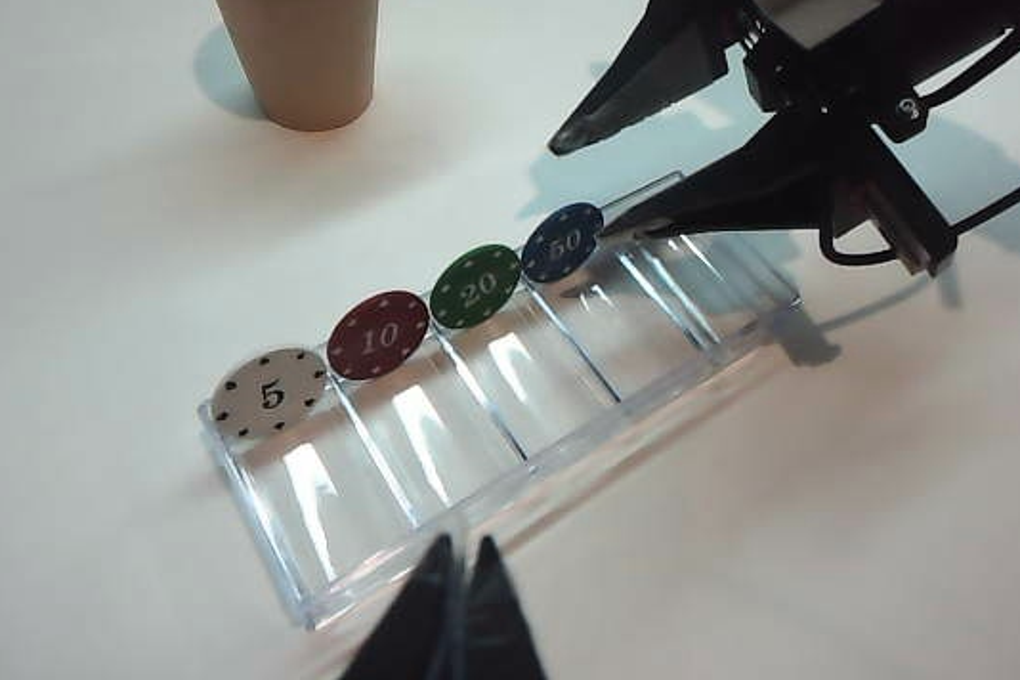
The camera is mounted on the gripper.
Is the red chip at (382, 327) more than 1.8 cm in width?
Yes.

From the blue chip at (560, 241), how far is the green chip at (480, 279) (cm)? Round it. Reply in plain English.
The distance of the blue chip at (560, 241) from the green chip at (480, 279) is about 4 cm.

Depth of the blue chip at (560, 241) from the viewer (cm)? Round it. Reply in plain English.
Looking through the camera, the blue chip at (560, 241) is about 33 cm away.

